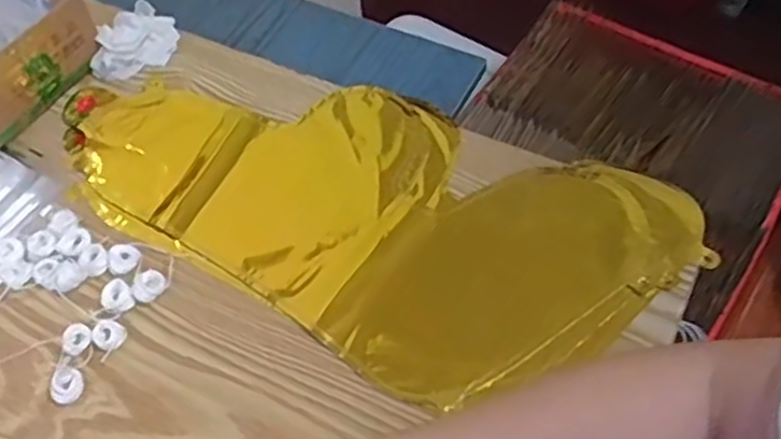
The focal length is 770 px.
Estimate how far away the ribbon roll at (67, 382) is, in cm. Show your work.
Opposite edges: (65, 364), (65, 404)
Physical size ≈ 2.5 cm
Size in pixels = 404 − 364 = 40 px
Distance = focal length × physical size ÷ size in pixels = 770 × 2.5 ÷ 40 = 48.1 cm
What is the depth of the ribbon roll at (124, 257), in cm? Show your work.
Opposite edges: (107, 256), (140, 256)
Physical size ≈ 2.3 cm
Size in pixels = 140 − 107 = 33 px
Distance = focal length × physical size ÷ size in pixels = 770 × 2.3 ÷ 33 = 53.7 cm
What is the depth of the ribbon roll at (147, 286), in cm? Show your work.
Opposite edges: (131, 286), (167, 285)
Physical size ≈ 2.4 cm
Size in pixels = √((167 − 131)² + (286 − 285)²) = 36 px
Distance = focal length × physical size ÷ size in pixels = 770 × 2.4 ÷ 36 = 51.3 cm
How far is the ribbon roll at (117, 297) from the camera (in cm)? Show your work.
Opposite edges: (99, 300), (135, 300)
Physical size ≈ 2.3 cm
Size in pixels = 135 − 99 = 36 px
Distance = focal length × physical size ÷ size in pixels = 770 × 2.3 ÷ 36 = 49.2 cm
